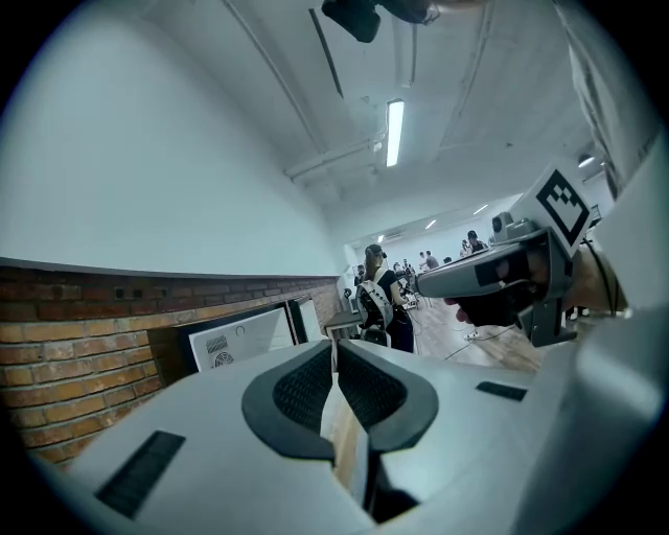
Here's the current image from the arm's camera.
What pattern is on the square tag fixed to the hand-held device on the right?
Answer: Black and white pixel-like blocks
Tell me the distance between the camera and the point at (235, 336). Tell me briefly.
Answer: Roughly 0.55 m.
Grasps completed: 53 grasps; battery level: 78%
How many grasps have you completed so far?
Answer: I have completed 53 grasps.
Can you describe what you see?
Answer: A gripper's dark jaws are in front of a brick and white wall, with a hand holding a grey device on the right and several people in a bright room beyond.
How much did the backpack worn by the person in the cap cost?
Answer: I can't tell what the backpack cost from the picture.
